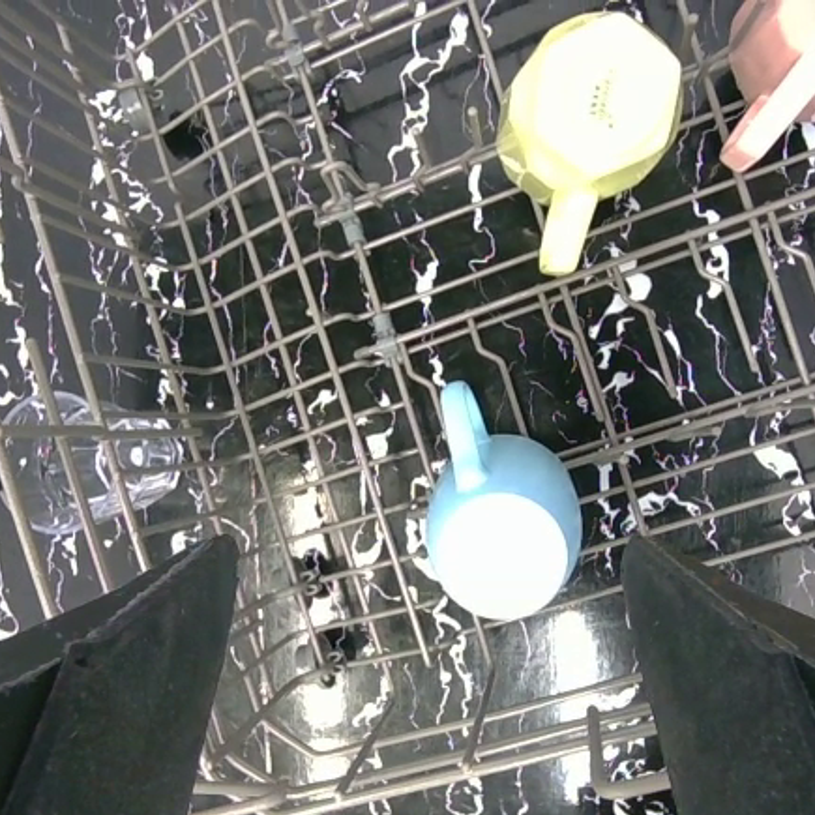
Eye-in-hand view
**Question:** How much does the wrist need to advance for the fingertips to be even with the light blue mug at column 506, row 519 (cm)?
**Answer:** 10.4

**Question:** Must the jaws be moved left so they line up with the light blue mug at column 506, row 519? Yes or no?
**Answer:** no

